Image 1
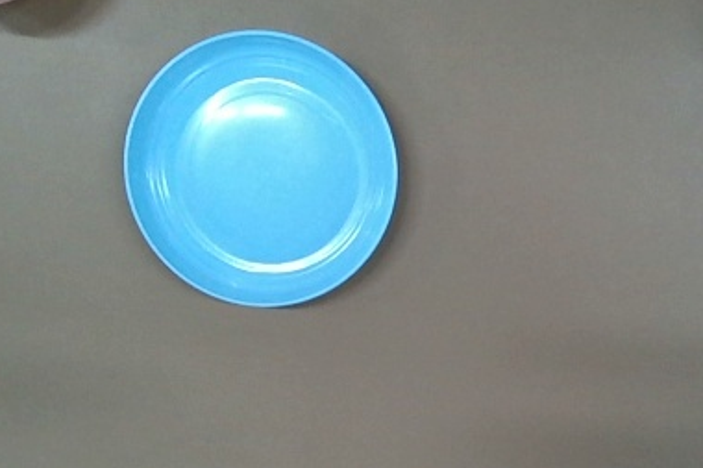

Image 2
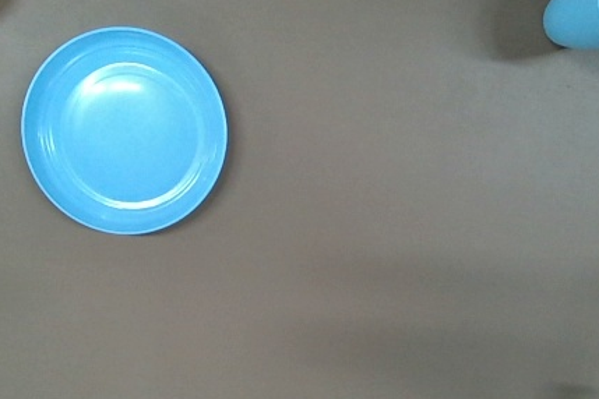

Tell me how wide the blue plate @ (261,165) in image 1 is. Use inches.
7.9 in.

